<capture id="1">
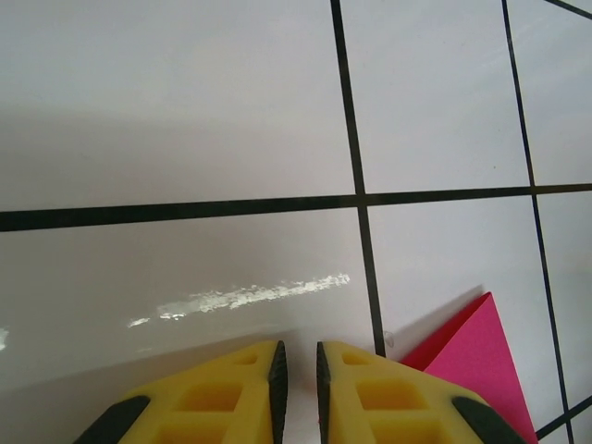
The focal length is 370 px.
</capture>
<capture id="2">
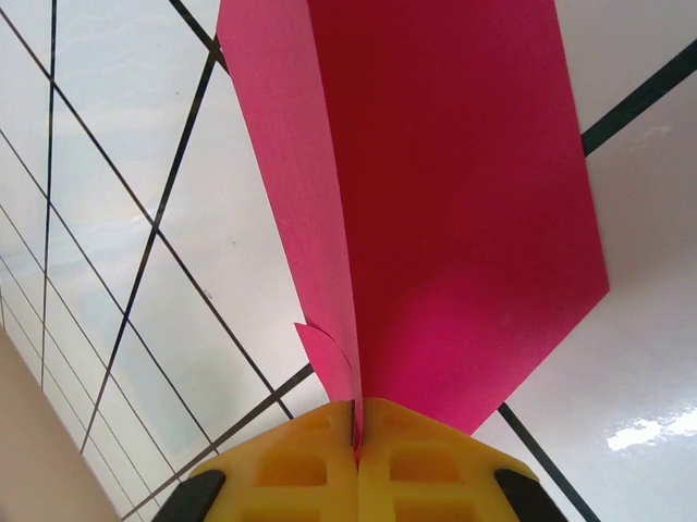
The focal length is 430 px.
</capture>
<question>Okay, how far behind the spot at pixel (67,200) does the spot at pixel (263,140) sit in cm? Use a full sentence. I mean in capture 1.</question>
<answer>The depth of the spot at pixel (263,140) exceeds that of the spot at pixel (67,200) by 2.4 cm.</answer>
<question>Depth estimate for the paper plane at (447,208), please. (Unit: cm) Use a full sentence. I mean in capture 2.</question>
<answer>The camera is separated from the paper plane at (447,208) by 9.4 cm.</answer>
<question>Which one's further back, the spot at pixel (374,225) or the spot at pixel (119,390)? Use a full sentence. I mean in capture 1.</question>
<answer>Of the spot at pixel (374,225) and the spot at pixel (119,390), the camera is farther from the spot at pixel (374,225).</answer>
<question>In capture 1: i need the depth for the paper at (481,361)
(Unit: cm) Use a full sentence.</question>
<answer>Along the camera's viewing axis, the paper at (481,361) is 13.2 cm out.</answer>
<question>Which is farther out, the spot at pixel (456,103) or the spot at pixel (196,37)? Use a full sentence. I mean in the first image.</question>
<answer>Measured from the camera, the farther of the spot at pixel (456,103) and the spot at pixel (196,37) is the spot at pixel (456,103).</answer>
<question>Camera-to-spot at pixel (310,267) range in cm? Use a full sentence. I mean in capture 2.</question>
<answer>Along the camera's viewing axis, the spot at pixel (310,267) is 14.3 cm out.</answer>
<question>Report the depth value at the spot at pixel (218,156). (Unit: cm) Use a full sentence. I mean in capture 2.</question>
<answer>The picture puts the spot at pixel (218,156) at a depth of 15.9 cm.</answer>
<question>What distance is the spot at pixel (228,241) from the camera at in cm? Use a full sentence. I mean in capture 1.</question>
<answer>The depth of the spot at pixel (228,241) is 9.3 cm.</answer>
